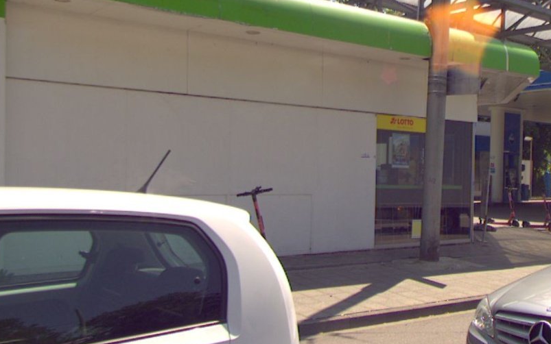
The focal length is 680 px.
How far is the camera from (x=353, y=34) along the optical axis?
1034cm

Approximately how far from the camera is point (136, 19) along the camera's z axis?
9.69 meters

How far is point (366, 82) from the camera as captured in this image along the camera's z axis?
12.0 m

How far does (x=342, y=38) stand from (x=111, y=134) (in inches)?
141

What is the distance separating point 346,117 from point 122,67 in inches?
157

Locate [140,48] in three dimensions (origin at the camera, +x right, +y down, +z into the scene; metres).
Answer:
(-1.85, -1.65, 9.78)

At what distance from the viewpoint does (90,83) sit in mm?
9400

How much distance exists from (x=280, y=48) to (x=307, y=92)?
832 mm

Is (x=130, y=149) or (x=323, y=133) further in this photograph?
(x=323, y=133)

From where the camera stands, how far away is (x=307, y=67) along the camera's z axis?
37.2ft

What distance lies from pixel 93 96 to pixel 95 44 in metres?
0.67

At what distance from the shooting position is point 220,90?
10.5 meters

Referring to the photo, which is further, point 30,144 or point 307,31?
point 307,31

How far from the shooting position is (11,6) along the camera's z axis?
8927mm

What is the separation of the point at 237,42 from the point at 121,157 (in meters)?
2.49

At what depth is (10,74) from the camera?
891 cm

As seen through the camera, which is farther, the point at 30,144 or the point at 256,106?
the point at 256,106

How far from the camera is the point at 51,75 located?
916cm

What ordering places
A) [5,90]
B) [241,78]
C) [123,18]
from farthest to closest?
[241,78] → [123,18] → [5,90]

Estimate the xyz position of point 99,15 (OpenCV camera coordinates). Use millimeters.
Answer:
(-2305, -2008, 9460)

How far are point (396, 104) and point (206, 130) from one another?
384 cm

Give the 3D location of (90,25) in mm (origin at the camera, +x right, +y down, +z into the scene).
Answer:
(-2418, -1863, 9422)

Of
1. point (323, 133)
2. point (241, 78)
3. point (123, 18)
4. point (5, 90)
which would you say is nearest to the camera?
point (5, 90)
